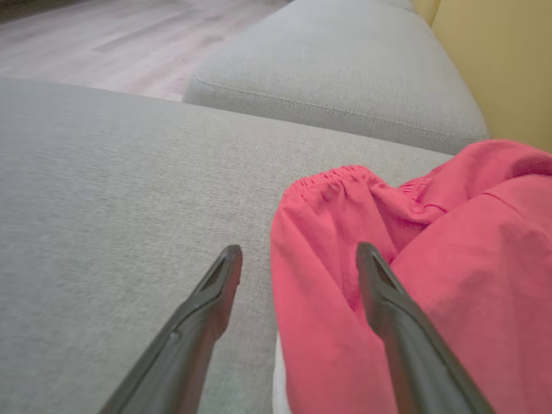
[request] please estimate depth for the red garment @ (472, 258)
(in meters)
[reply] Approximately 0.11 m.
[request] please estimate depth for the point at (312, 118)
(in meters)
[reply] Approximately 0.47 m.
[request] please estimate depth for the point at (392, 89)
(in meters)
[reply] Approximately 0.48 m.
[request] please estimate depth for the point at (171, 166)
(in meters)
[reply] Approximately 0.24 m.
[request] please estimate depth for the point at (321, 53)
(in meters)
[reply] Approximately 0.55 m.
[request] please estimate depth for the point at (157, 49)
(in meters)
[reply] Approximately 1.57 m.
